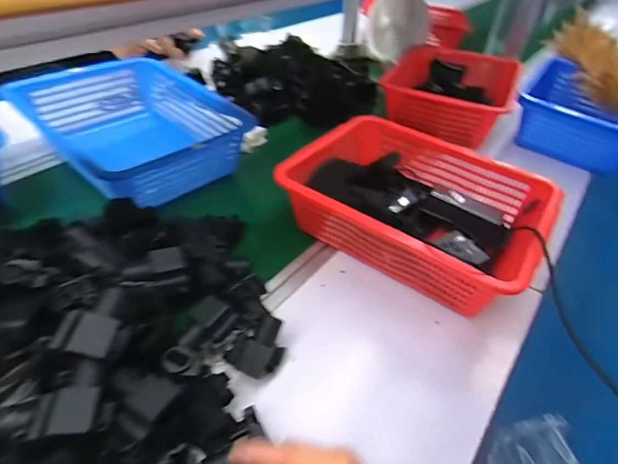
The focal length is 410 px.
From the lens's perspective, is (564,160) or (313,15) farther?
(313,15)

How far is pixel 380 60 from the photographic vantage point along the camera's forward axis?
1.271 meters

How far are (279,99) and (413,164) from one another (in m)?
0.405

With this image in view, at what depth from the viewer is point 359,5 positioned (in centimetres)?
130.8

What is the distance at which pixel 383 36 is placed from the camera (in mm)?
1243

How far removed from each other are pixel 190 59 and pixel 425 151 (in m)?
0.731

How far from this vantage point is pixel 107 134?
0.827 m

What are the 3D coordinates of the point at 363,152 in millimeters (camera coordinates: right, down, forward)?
(104, -147, 759)

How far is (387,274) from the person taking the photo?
61.0 cm

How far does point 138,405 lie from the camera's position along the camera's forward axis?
366mm

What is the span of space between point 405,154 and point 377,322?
335mm

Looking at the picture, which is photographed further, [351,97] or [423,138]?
[351,97]

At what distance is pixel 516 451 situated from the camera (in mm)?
708

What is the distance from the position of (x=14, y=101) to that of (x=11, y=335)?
0.564 meters

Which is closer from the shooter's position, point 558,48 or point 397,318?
point 397,318

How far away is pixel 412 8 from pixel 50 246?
1.103 m

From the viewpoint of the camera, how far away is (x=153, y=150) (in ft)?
2.677

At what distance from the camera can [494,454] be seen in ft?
2.312

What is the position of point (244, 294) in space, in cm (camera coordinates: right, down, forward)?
(-8.1, 7.9, 52.0)

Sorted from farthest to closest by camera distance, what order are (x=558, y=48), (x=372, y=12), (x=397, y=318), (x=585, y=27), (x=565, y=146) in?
(x=372, y=12), (x=558, y=48), (x=585, y=27), (x=565, y=146), (x=397, y=318)

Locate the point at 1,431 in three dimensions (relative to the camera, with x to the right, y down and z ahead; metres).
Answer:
(-0.251, 0.163, 0.342)

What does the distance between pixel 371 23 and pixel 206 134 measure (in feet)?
2.428

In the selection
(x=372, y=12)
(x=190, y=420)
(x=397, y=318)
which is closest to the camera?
(x=190, y=420)
